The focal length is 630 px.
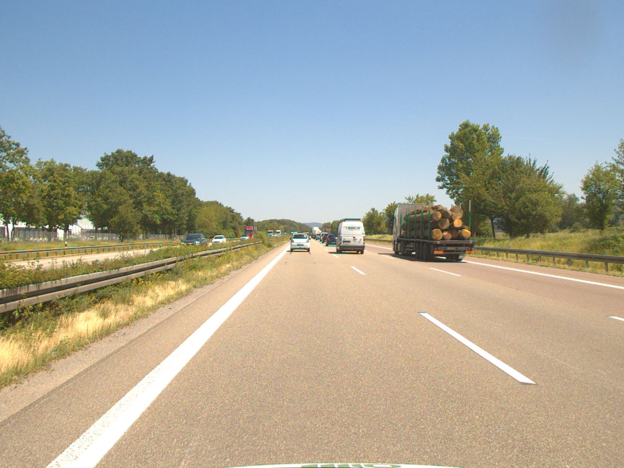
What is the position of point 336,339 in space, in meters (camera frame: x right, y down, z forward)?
(0.36, 1.46, 9.20)

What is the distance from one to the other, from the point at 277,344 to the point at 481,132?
6446cm

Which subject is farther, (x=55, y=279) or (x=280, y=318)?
(x=280, y=318)

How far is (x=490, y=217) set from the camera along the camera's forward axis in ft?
213

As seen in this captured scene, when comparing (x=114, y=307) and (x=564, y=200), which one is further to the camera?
(x=564, y=200)

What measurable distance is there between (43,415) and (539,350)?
626 centimetres

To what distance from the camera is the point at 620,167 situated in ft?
120

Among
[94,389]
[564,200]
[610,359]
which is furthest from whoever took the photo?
[564,200]

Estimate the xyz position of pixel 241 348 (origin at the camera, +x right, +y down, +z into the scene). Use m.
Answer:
(-0.94, 1.46, 8.43)

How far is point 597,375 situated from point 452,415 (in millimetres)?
2560

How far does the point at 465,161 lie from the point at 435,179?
584cm

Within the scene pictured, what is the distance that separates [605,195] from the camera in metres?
36.9

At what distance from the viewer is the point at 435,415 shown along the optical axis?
5.34m

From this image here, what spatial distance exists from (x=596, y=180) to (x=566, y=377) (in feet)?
133

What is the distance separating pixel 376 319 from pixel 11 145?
6961 cm

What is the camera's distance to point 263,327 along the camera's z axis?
10372 mm

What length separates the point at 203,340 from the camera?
938cm

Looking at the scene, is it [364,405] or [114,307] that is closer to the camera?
[364,405]

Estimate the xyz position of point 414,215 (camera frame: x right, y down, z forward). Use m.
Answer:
(7.14, -1.25, 43.82)

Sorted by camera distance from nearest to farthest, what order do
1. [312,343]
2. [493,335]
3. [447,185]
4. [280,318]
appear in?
[312,343] < [493,335] < [280,318] < [447,185]

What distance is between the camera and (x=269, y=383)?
6508 mm

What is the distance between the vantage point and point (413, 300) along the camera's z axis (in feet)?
48.5

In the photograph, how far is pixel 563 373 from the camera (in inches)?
276
